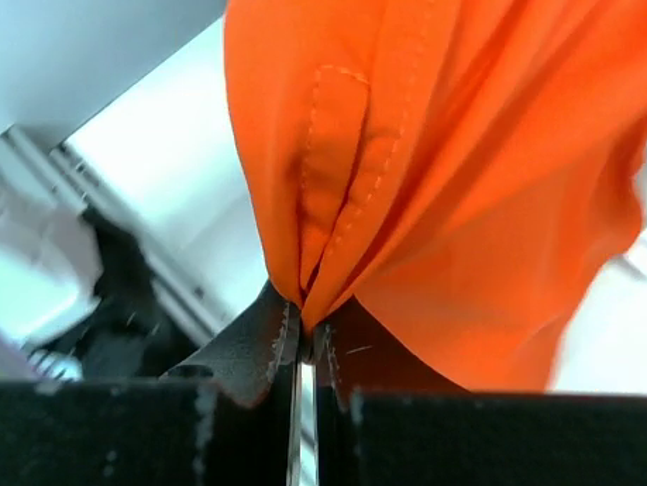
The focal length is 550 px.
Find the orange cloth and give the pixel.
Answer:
(470, 127)

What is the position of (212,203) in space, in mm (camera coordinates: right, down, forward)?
(-105, -37, 515)

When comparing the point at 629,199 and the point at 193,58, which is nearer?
the point at 629,199

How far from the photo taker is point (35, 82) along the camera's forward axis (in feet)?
1.826

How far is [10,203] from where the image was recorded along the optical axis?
0.261 meters

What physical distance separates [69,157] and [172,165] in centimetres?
11.8

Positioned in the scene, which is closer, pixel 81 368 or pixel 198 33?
pixel 81 368

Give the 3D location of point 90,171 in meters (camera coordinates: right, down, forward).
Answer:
(-0.236, -0.073, 0.553)

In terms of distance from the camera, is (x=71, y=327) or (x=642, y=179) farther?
(x=642, y=179)

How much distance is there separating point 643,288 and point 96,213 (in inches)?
15.33

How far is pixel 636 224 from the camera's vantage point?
427mm

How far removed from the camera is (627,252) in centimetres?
42.0

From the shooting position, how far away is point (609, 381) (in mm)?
388

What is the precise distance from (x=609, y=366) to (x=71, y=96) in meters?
0.574

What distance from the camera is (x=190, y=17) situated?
636 mm

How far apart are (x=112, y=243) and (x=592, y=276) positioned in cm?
34.4

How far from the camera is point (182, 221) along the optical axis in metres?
0.508

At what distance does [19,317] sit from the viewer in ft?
0.941
